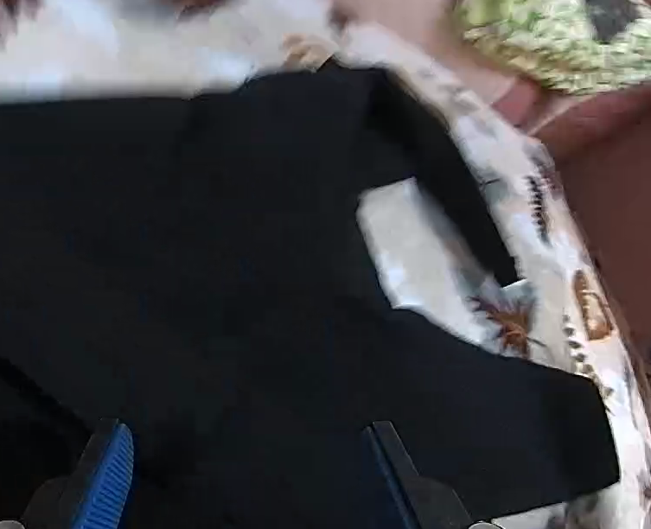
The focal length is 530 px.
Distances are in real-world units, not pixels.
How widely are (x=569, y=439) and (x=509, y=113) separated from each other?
668 millimetres

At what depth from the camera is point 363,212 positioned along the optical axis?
0.348 metres

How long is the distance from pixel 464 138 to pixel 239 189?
467mm

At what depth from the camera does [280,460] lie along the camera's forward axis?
18.5 centimetres

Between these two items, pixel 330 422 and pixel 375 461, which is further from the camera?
pixel 330 422

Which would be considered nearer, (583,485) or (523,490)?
(523,490)

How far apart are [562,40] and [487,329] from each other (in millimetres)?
550

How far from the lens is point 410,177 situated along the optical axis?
0.416 meters

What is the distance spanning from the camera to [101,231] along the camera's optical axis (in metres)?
0.182

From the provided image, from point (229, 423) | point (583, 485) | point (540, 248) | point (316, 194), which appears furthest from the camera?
point (540, 248)

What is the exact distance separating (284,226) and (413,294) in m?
0.127

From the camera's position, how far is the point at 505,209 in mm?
575

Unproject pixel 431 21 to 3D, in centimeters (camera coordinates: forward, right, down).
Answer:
(72.5, 16.7, -36.0)

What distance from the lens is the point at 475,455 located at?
0.938 feet

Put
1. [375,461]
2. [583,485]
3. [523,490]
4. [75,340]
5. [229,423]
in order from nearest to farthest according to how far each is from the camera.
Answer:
[375,461]
[75,340]
[229,423]
[523,490]
[583,485]

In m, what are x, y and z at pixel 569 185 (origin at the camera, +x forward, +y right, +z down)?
(0.990, 0.495, -0.164)

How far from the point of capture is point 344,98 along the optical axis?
0.976 ft

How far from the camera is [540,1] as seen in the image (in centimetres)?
66.3

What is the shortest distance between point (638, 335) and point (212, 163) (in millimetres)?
816

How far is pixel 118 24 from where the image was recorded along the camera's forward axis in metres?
0.272

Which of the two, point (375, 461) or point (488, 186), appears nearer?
point (375, 461)

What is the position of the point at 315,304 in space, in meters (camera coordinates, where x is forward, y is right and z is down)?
(0.242, -0.005, 0.018)

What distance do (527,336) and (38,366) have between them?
409 millimetres
